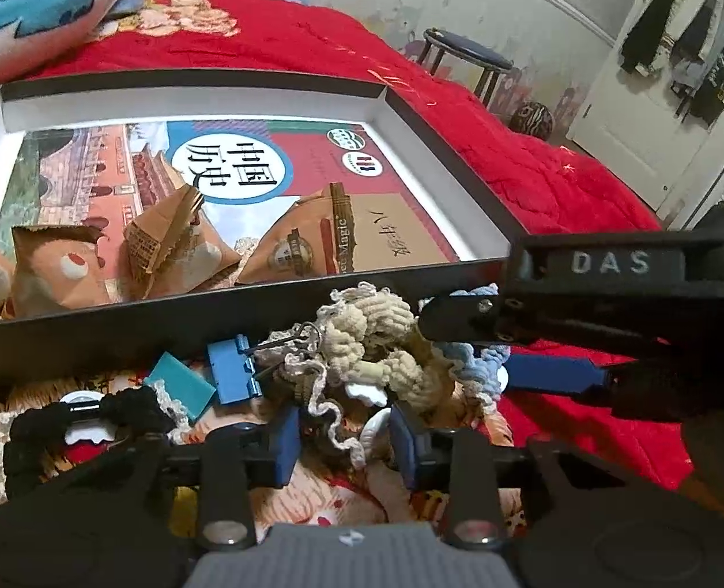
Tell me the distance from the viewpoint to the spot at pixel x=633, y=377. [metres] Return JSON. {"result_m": 0.139}
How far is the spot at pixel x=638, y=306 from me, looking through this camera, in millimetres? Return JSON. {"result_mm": 90}
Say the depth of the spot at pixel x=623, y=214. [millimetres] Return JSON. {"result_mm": 364}
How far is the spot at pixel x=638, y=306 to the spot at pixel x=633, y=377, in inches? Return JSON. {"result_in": 2.7}
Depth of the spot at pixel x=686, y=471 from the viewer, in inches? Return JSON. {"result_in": 7.4}
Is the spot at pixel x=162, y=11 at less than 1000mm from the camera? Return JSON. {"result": true}
